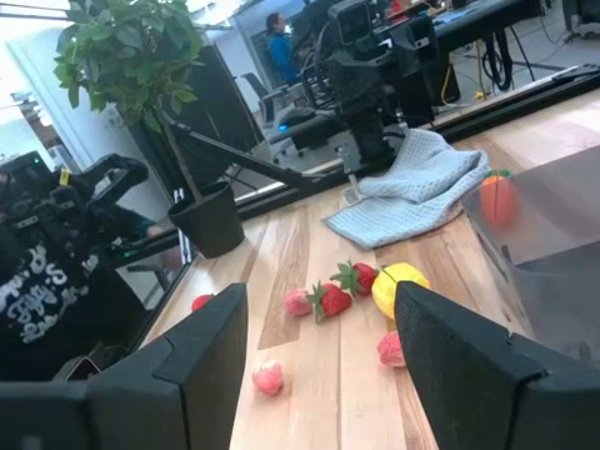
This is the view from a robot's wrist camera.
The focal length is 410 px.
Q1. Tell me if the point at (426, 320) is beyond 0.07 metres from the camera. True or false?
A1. True

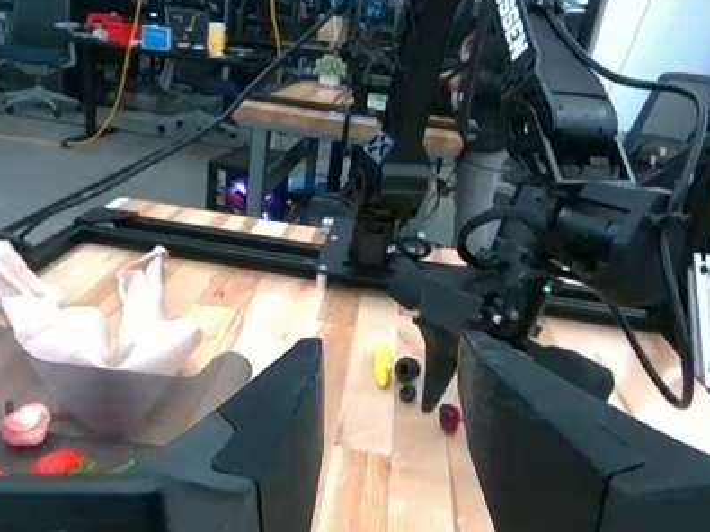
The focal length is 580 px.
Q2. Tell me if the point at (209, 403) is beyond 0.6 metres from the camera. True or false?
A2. False

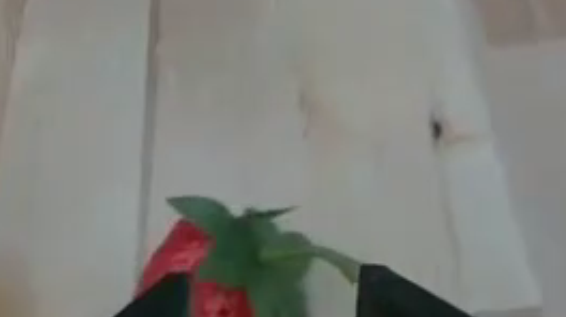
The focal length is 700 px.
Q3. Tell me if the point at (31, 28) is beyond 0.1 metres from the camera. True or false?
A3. True

